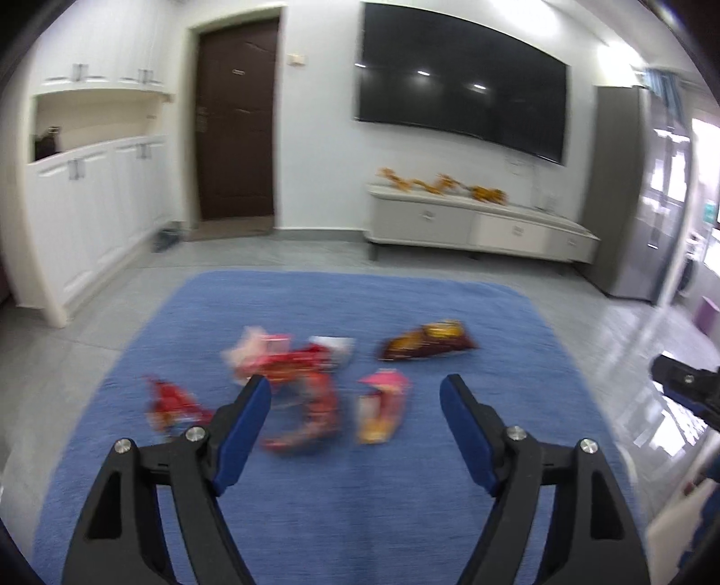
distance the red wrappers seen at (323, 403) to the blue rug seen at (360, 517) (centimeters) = 9.2
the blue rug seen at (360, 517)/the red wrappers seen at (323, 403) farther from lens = red wrappers
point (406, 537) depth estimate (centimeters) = 13.6
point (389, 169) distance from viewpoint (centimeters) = 148.5
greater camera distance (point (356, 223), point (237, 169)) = point (237, 169)
